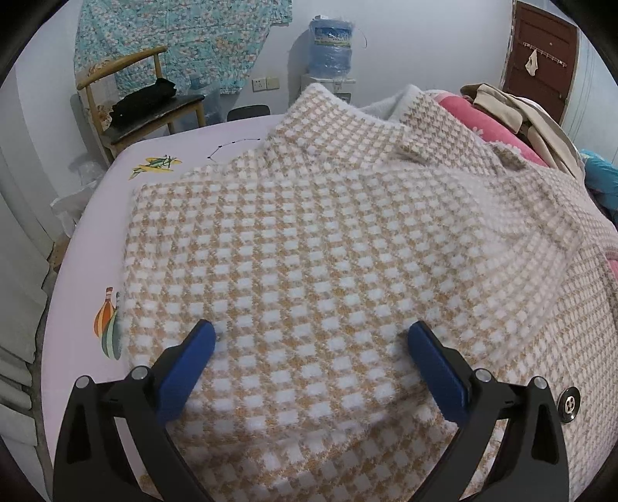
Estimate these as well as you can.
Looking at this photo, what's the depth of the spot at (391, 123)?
About 226 mm

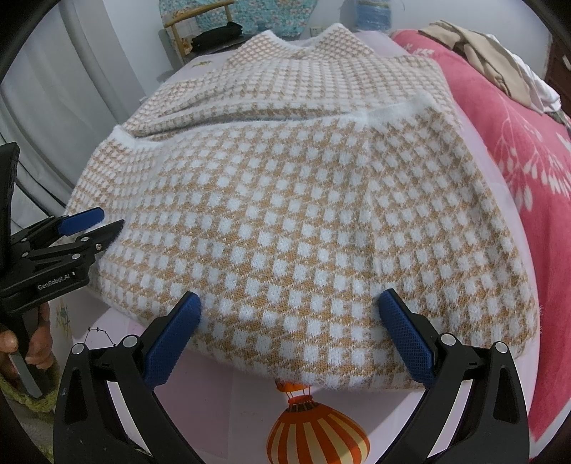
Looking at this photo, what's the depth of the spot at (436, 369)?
About 54 mm

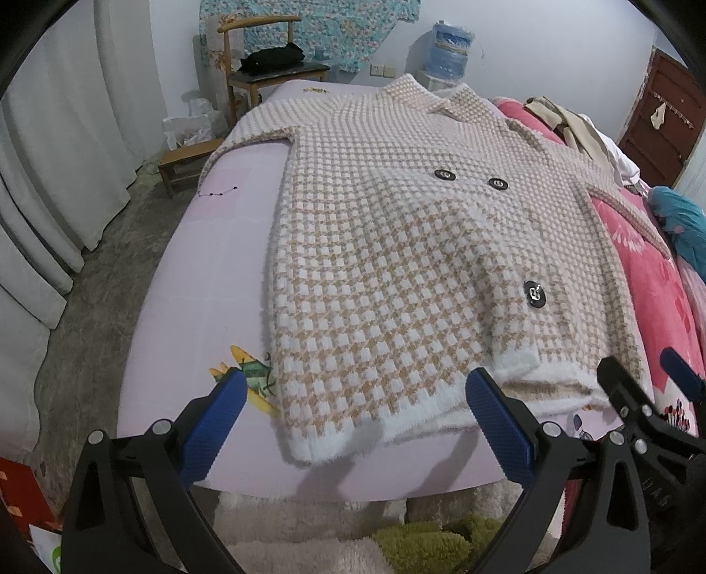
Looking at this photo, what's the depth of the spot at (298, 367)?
About 168 mm

